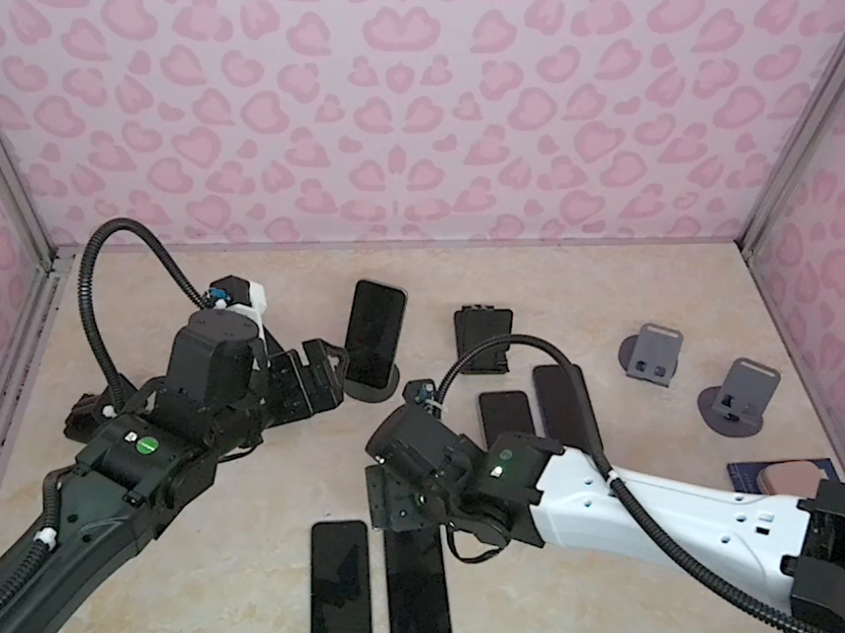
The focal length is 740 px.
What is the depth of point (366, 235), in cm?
125.9
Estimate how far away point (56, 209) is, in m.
1.198
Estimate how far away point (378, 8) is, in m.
0.960
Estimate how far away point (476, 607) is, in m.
0.860
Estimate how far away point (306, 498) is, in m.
0.946
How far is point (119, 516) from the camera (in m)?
0.497
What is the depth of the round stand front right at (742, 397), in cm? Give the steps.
Opposite edges: (712, 426), (771, 368)
Physical size ≈ 10.8 cm
Size in the image = √((771 − 712)² + (426 − 368)²) = 83 px
Depth = focal length × physical size / size in the image = 740 × 10.8 / 83 = 96.3 cm
